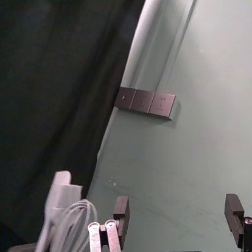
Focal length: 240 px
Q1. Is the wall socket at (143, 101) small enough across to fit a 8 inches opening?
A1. Yes.

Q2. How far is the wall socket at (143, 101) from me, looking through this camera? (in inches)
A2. 35.8

